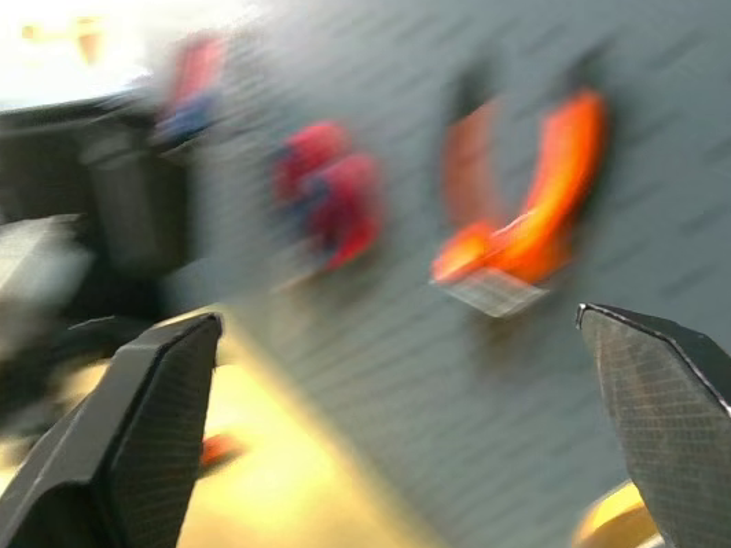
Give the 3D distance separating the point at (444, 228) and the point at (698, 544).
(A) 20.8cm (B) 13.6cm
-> (A)
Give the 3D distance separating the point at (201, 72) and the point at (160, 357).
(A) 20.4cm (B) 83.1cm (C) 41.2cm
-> (C)
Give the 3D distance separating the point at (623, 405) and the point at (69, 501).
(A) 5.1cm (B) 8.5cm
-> (B)
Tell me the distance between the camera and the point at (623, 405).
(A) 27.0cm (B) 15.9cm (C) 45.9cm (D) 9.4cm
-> (D)
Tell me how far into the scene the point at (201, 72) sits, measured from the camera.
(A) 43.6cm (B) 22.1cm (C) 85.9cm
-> (A)
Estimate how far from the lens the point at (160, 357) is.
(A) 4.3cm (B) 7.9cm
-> (B)
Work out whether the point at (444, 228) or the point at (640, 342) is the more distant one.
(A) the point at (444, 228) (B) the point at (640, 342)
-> (A)
